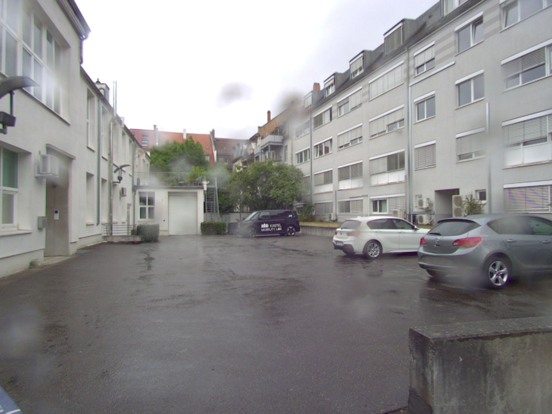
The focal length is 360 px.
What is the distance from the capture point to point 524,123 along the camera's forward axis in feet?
56.4

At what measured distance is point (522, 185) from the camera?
1724 cm

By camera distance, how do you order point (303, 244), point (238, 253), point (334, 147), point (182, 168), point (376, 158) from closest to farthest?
1. point (238, 253)
2. point (303, 244)
3. point (376, 158)
4. point (334, 147)
5. point (182, 168)

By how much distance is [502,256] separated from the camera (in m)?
7.29

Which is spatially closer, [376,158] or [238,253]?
[238,253]

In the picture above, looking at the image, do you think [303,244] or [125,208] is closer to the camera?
[303,244]

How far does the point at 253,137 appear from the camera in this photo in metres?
58.1

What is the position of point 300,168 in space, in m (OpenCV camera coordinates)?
(2.87, -4.44, 42.40)

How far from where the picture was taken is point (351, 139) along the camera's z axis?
31665 millimetres

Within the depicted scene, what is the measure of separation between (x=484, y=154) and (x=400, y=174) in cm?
533

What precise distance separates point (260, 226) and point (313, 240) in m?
4.90

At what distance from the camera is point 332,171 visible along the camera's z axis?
3500 cm

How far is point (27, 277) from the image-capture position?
8229 mm

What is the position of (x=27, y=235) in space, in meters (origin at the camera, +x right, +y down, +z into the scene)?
(-6.65, 0.75, 9.41)

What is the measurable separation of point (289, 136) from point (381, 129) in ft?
60.2

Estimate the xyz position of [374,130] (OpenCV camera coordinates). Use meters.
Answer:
(7.80, -5.94, 28.46)

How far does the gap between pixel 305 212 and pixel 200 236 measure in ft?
38.8

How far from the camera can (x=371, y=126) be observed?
94.7 feet

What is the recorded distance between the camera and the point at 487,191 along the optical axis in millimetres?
18978

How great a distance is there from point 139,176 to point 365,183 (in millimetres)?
20973

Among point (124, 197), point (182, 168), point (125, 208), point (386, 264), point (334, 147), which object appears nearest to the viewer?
point (386, 264)

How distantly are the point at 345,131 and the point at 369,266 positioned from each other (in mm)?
22561

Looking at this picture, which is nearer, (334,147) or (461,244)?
(461,244)
